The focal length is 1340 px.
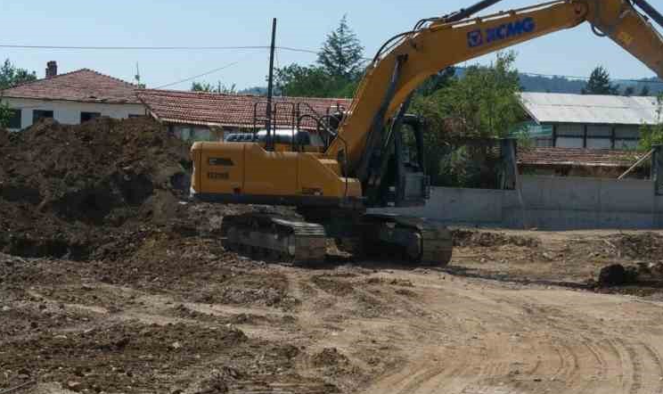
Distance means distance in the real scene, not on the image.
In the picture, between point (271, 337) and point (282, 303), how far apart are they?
9.47ft

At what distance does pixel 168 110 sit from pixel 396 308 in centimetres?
3052

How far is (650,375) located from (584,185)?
2253 centimetres

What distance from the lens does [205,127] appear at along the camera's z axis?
4260 centimetres

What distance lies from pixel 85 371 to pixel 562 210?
24.7 m

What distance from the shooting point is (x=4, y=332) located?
13.0 m

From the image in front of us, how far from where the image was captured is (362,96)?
71.8 ft

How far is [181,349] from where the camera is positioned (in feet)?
41.4

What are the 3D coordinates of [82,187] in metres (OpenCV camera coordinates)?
(-4.80, -0.19, 25.52)

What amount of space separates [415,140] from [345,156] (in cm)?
138

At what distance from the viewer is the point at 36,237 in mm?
23454

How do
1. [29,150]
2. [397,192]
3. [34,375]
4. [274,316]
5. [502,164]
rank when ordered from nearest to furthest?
[34,375] → [274,316] → [397,192] → [29,150] → [502,164]

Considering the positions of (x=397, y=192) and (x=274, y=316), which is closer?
(x=274, y=316)

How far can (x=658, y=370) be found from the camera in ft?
42.3

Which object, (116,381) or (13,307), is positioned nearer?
(116,381)

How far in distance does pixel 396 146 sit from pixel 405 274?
8.19ft

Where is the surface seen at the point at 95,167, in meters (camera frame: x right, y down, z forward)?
(-4.70, -0.60, 26.44)

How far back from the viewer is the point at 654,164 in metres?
35.5

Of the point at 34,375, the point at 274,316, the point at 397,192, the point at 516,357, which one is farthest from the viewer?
the point at 397,192

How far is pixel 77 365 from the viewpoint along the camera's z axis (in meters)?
11.6

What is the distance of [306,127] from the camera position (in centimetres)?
2256

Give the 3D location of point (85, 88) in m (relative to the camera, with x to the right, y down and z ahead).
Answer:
(-11.37, -5.03, 61.18)

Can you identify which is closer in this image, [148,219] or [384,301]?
[384,301]
